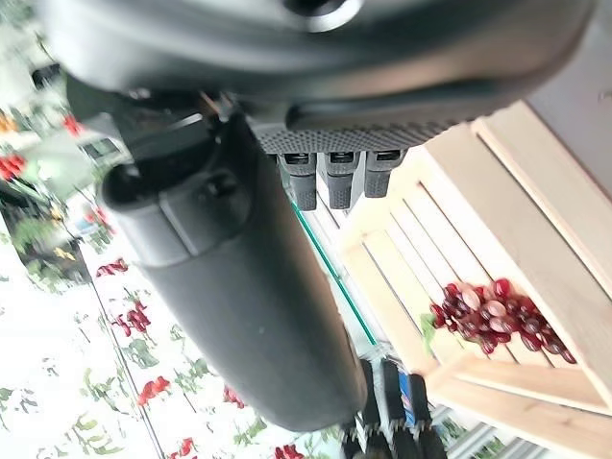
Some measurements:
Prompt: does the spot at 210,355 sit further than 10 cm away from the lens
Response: no

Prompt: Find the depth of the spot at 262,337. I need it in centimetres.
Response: 6.9 cm

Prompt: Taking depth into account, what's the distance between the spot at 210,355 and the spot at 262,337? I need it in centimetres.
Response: 1.6 cm

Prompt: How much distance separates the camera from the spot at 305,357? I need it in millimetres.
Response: 76 mm

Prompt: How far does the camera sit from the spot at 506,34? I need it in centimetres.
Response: 4.5 cm

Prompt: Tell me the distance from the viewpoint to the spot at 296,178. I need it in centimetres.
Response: 16.9 cm

